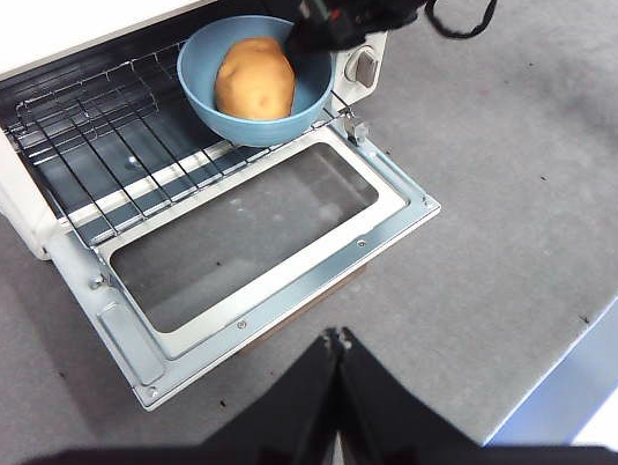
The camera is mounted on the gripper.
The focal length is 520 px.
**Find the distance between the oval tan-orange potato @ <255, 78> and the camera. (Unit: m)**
0.406

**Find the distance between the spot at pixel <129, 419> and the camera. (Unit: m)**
0.398

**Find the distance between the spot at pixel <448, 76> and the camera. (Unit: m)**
0.633

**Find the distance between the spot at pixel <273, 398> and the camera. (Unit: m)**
0.093

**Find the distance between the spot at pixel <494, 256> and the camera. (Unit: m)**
0.492

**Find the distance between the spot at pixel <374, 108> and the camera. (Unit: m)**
0.597

